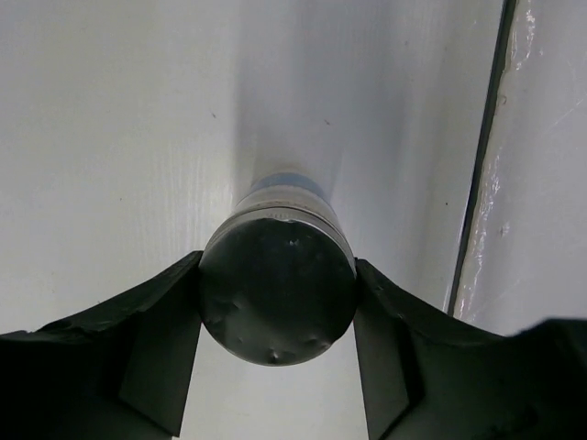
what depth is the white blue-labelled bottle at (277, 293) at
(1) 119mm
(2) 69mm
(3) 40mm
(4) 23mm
(1) 119mm
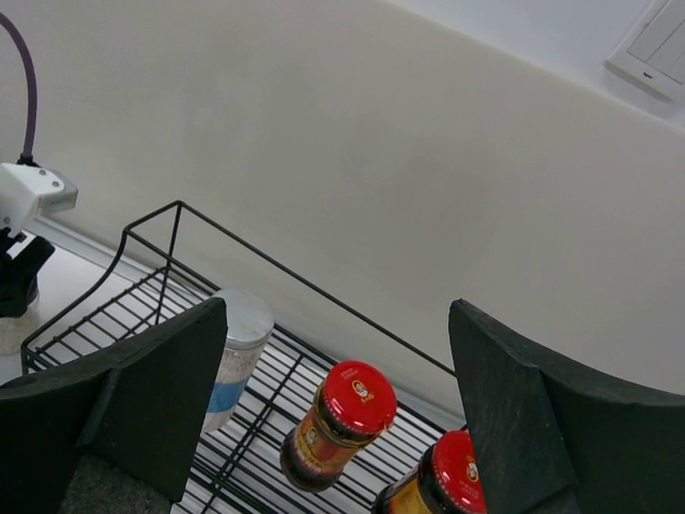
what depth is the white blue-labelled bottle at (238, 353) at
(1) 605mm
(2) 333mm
(2) 333mm
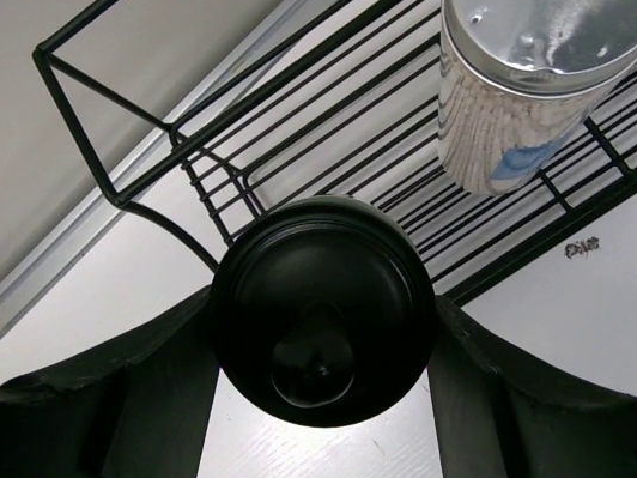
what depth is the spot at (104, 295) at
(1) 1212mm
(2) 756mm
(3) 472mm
(3) 472mm
